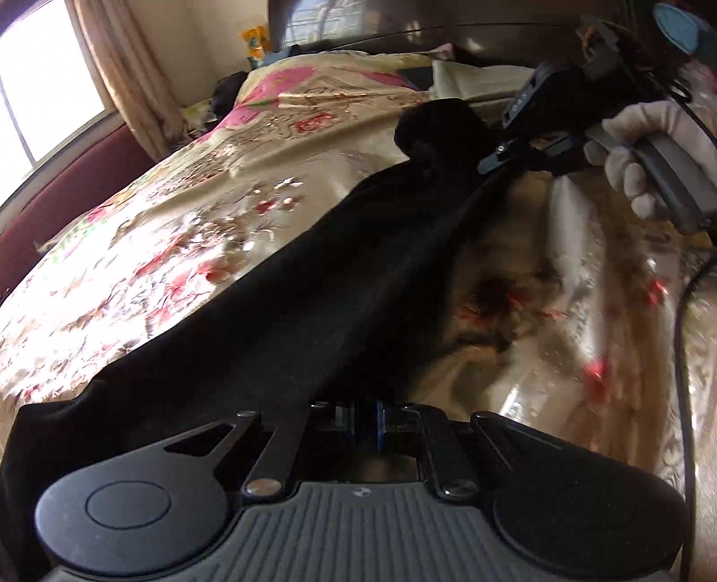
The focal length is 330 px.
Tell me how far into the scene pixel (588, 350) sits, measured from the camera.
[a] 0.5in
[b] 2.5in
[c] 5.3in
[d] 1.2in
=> c
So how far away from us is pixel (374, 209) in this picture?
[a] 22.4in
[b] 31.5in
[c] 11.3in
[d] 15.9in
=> c
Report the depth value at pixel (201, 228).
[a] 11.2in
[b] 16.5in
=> b
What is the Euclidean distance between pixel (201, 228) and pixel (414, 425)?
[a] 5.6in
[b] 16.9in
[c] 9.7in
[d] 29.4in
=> b
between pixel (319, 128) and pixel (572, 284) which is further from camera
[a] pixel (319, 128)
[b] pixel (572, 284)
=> a
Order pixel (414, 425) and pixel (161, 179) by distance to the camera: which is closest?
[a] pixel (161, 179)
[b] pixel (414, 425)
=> b
